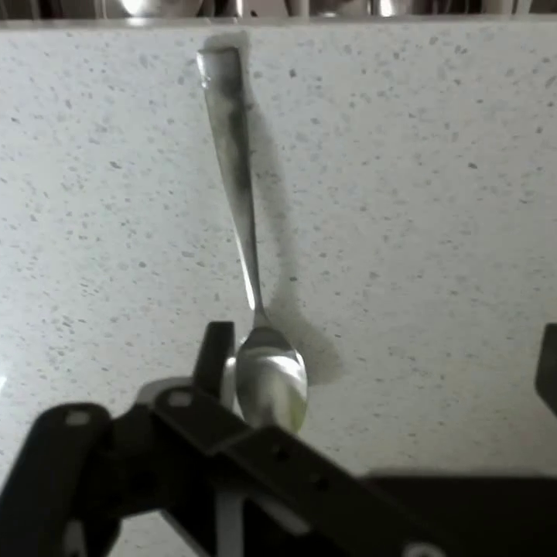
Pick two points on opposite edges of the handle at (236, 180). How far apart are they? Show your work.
Actual span ≈ 13.2 cm
Edges: (216, 48), (259, 324)
Apparent span = √((259 - 216)² + (324 - 48)²) = 279 px
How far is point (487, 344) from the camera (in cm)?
30.9
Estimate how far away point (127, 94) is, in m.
0.241
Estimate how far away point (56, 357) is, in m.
0.309
